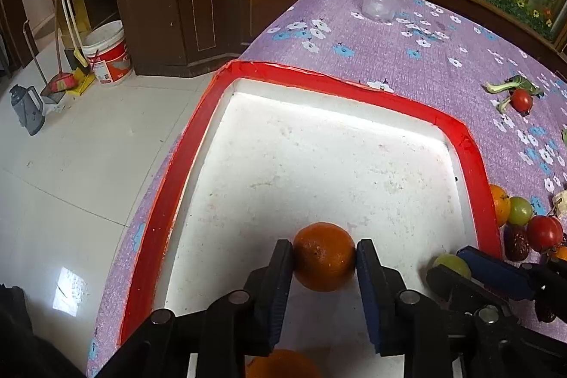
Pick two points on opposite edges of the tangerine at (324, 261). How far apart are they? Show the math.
True size ≈ 3.4 cm
Edges: (324, 222), (324, 291)
Size in the image = 291 - 222 = 69 px
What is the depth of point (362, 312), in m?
0.134
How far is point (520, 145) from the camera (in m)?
0.259
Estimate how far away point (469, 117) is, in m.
0.263
